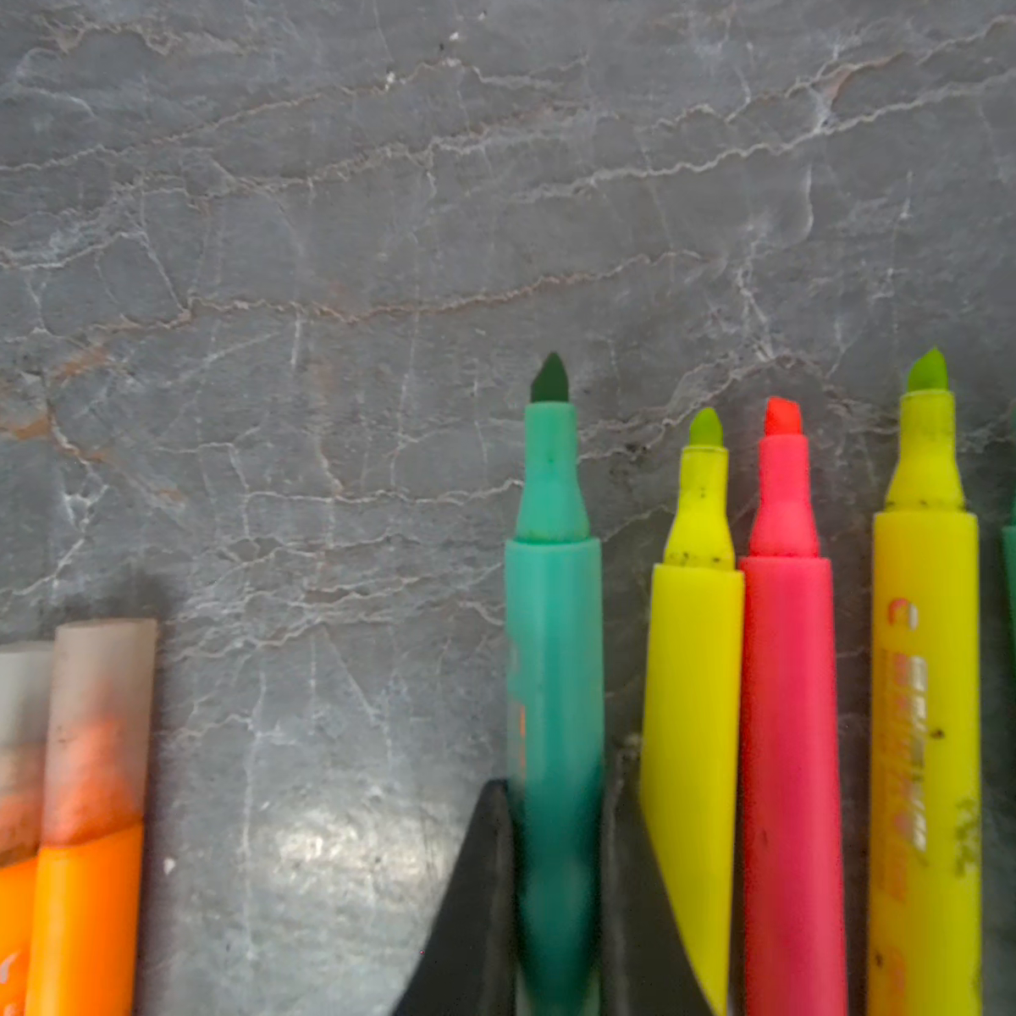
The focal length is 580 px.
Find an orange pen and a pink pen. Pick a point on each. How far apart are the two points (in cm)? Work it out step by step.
Orange pen: pixel (90, 858), depth ≈ 10.1 cm
Pink pen: pixel (796, 982), depth ≈ 8.7 cm
Gap across the image ≈ 11.9 cm
Depth gap = 10.1 − 8.7 = 1.4 cm
Total distance = √(gap across the image² + depth gap²) = √(11.9² + 1.4²) = 12.0 cm
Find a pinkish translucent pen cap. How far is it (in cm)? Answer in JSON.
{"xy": [102, 650], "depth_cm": 10.5}
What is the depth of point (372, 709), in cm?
11.0
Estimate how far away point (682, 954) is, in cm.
6.2
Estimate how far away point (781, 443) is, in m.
0.10
